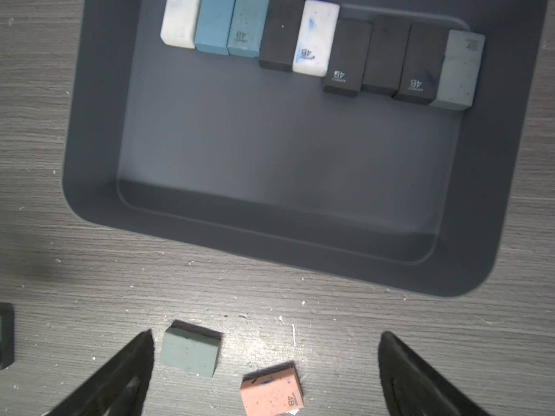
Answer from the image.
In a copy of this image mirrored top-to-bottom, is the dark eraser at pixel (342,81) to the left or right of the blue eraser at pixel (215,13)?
Right.

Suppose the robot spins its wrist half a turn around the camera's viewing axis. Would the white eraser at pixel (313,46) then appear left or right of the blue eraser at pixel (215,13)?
Left.

